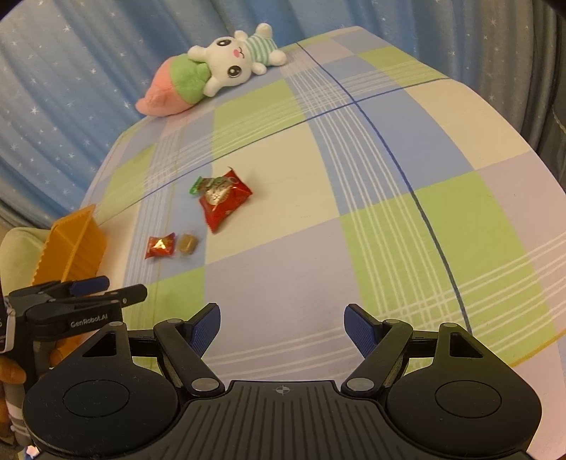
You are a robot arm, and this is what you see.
the surface at (x=156, y=107) → the surface at (x=201, y=53) length = 6.2 in
range to the surface at (x=338, y=22) = 20.5 in
the surface at (x=201, y=53) depth beyond the surface at (x=188, y=185) = 2.6 in
depth reading for the surface at (x=460, y=179) = 8.1 in
Euclidean the surface at (x=460, y=179)–the surface at (x=188, y=185) = 13.5 in
